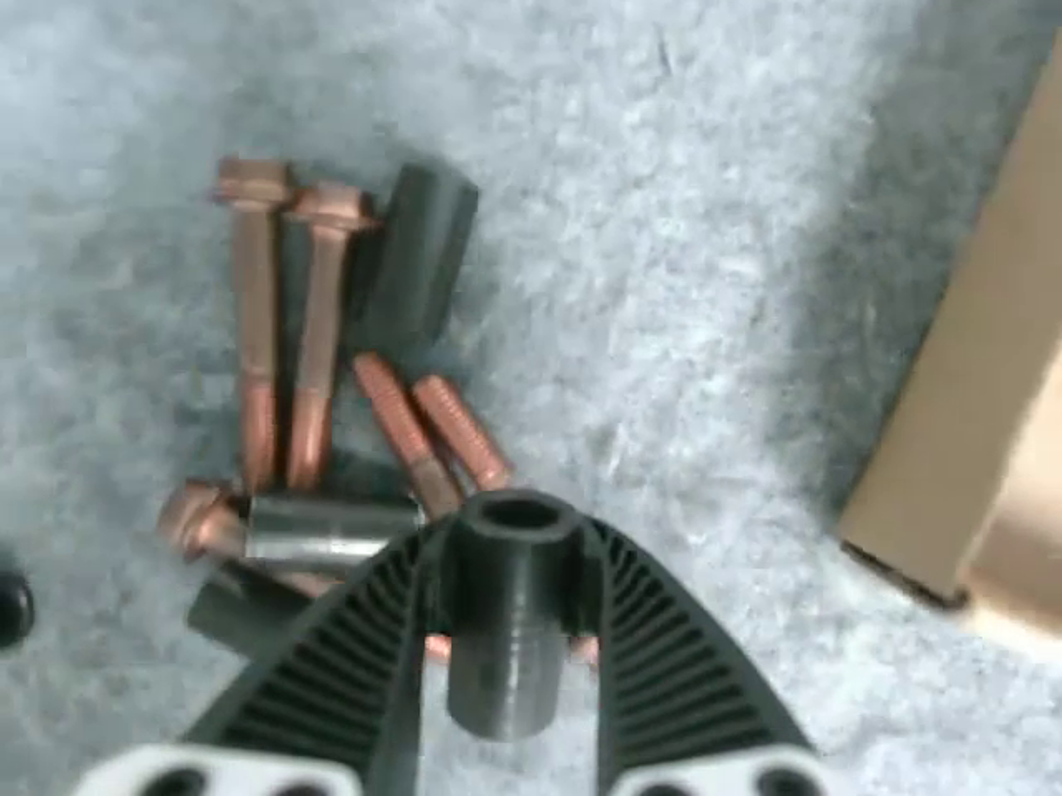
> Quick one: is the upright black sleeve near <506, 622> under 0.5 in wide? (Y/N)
N
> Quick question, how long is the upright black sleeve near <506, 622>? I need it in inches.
1.6 in
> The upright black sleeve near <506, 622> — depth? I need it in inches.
4.5 in
